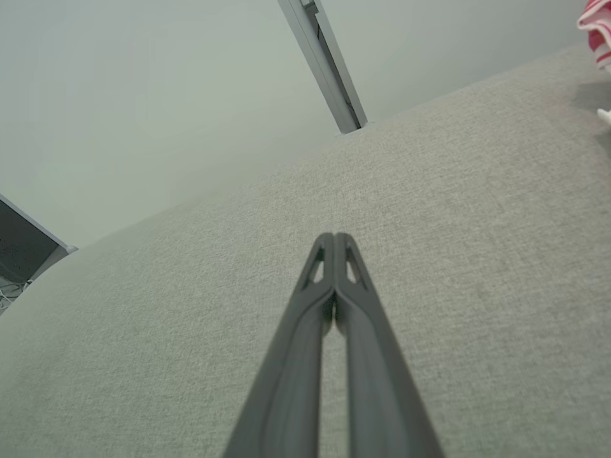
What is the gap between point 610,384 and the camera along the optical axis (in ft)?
0.33

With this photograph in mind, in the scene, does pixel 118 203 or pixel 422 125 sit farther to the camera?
pixel 118 203

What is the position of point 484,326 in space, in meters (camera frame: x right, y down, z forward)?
(0.082, 0.045, 0.136)

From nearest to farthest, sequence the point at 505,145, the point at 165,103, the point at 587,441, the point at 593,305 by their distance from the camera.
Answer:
the point at 587,441, the point at 593,305, the point at 505,145, the point at 165,103

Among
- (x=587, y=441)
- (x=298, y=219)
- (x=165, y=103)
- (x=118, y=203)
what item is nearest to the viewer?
(x=587, y=441)

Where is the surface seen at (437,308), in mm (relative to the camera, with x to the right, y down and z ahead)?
(67, 40, 153)

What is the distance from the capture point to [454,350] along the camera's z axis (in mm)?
136

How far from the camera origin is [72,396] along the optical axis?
25.1 cm

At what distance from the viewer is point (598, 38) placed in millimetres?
176

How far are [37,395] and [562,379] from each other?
37.7 cm

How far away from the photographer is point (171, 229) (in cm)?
41.1

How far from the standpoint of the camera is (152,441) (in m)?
0.19

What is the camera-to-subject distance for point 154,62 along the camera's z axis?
64.3cm

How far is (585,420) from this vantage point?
0.322 feet

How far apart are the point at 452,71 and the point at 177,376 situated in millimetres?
638

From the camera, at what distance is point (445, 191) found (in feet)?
0.69

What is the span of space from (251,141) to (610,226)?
0.68 metres

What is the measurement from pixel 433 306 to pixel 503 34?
0.59 meters

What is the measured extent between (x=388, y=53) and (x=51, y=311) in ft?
2.13

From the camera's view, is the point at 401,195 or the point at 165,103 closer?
the point at 401,195

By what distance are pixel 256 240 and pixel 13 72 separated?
0.81 meters

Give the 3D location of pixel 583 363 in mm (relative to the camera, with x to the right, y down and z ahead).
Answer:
(109, 53, 109)
